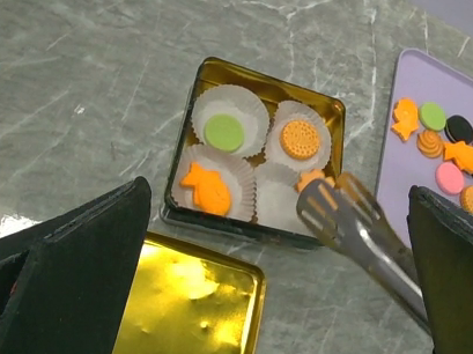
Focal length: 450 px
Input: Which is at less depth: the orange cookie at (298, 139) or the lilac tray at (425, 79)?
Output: The orange cookie
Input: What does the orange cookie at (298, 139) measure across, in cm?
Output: 4.8 cm
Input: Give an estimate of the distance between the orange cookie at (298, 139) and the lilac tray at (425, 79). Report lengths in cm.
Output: 26.1 cm
